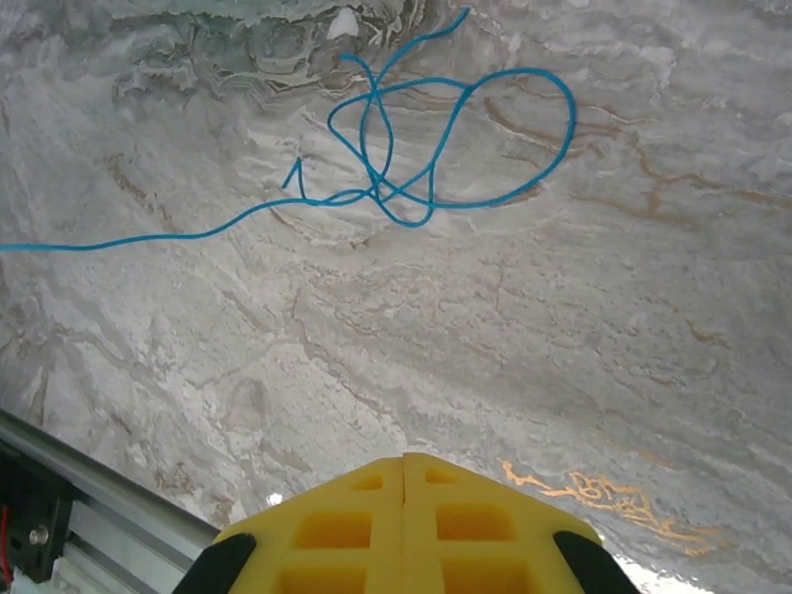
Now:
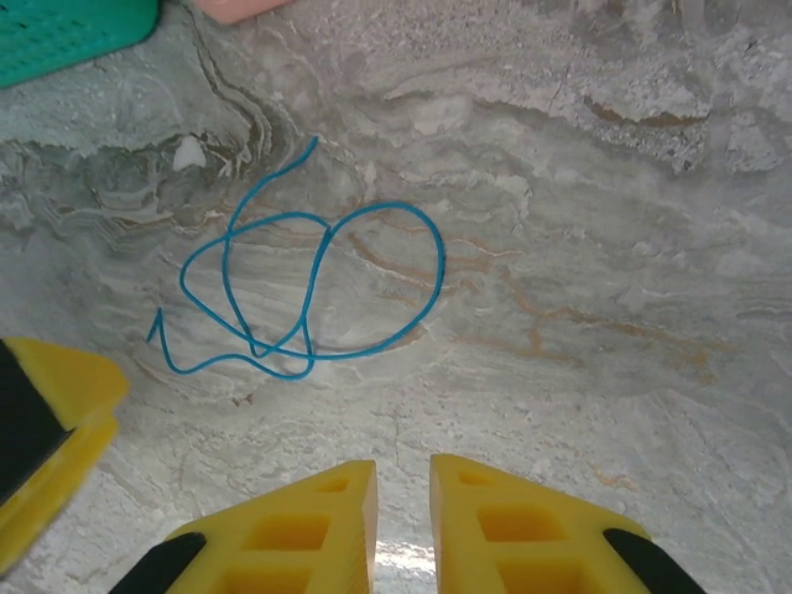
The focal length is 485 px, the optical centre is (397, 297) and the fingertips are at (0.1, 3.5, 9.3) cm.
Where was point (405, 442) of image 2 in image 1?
[507, 289]
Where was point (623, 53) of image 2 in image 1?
out of view
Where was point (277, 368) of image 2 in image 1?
[397, 215]
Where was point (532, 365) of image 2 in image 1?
[646, 226]
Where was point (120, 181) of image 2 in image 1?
[277, 48]
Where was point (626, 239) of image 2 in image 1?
[770, 109]
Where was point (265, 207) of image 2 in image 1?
[408, 73]
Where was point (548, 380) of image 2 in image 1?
[659, 241]
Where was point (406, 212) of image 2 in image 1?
[544, 79]
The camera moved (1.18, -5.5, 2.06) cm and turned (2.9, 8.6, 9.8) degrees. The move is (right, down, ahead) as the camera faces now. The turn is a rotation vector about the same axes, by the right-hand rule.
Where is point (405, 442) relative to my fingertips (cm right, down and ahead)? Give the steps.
Match in image 1: (507, 289)
Lens distortion: small
With the camera's turn undone = (507, 289) rotated by (-2.9, -8.6, -9.8) degrees = (432, 301)
Disparity in y = 301 - 442 = -141 px
Pixels from centre = 301 - 297 = 4 px
Depth = (focal length * move down - pixels from centre * move ahead) / disparity = (485 * (-5.5) - 4 * 2.06) / (-141) = (-2667.5 - 8.24) / (-141) = -2675.74 / (-141) = 19.0 cm
Right of the camera = (x - centre x) * depth / focal length = (405 - 397) * 19.0 / 485 = 0.3 cm
Down from the camera = (y - centre y) * depth / focal length = (442 - 297) * 19.0 / 485 = 5.7 cm
Offset = (right, down, depth) - fingertips = (0.3, 5.7, 19.0) - (0.1, 3.5, 9.3) = (0.2, 2.2, 9.7) cm
Between the fingers? no
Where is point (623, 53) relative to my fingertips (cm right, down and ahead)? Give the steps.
Match in image 1: out of view, so can't triangulate
Estimated depth ≈ 17.1 cm
Right of the camera ≈ 8.1 cm
Down from the camera ≈ -8.7 cm
Offset = (right, down, depth) - fingertips = (8.1, -8.7, 17.1) - (0.1, 3.5, 9.3) = (8.0, -12.2, 7.8) cm
Between the fingers? no
